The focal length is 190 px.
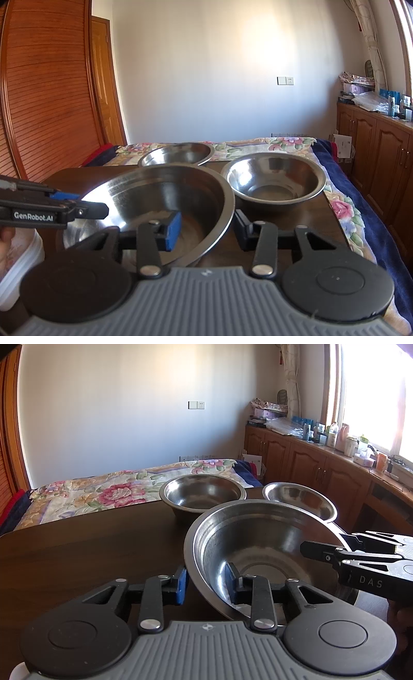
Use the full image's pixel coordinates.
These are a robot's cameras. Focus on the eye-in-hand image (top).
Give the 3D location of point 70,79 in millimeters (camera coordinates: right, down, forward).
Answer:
(-879, -579, 878)

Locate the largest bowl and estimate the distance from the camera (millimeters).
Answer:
(160, 196), 202 millimeters

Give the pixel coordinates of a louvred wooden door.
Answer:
(46, 103)

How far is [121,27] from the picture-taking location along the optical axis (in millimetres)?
1689

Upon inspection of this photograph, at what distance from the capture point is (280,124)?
1850 mm

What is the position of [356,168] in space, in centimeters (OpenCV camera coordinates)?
(128.6, -2.2, 129.8)

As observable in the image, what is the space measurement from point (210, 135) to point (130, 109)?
3.483 feet

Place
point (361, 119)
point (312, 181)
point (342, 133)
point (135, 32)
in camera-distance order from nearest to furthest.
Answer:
1. point (312, 181)
2. point (361, 119)
3. point (342, 133)
4. point (135, 32)

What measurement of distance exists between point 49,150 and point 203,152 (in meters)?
1.008

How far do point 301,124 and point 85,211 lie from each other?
203.2 centimetres

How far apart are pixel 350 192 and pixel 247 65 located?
1.546 metres

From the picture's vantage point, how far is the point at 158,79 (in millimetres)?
1919

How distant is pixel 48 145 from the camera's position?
2.588ft

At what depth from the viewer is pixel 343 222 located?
0.485 meters

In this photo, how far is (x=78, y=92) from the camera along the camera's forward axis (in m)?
0.974

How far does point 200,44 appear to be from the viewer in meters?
1.667

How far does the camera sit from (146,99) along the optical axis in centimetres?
205.1

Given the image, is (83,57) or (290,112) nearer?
(83,57)

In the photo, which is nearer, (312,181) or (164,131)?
(312,181)
